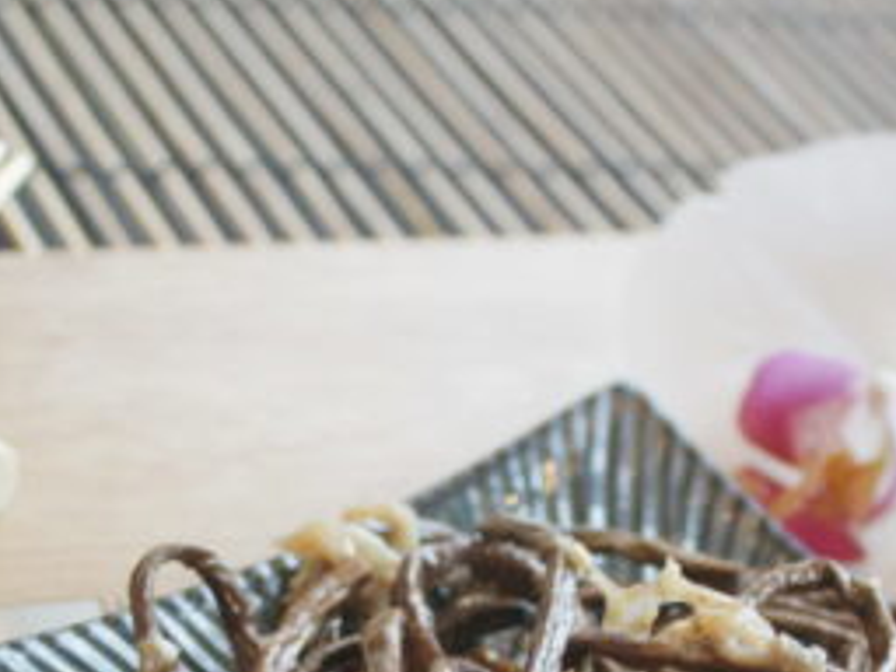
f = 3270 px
Operator: How far does the camera sit from the orchid lip located at x=831, y=446? Answer in millimetres. A rough figure will do.
Robot: 424
